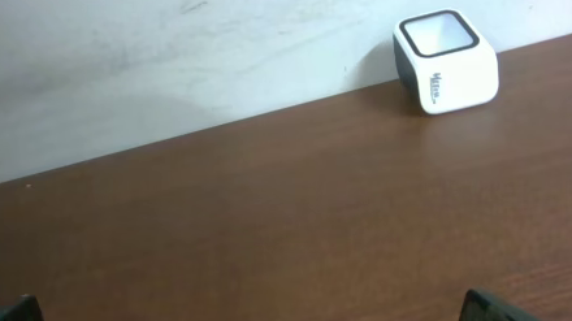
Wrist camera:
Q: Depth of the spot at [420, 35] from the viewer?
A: It's about 53.7cm away.
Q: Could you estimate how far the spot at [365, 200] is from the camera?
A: Roughly 40.4cm from the viewpoint.
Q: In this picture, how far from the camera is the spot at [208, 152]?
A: Roughly 55.9cm.
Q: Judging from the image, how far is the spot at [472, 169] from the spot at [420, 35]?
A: 20.7cm
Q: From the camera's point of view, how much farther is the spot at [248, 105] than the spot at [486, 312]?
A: Estimated 54.7cm.
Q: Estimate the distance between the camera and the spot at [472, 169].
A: 41.1cm from the camera.
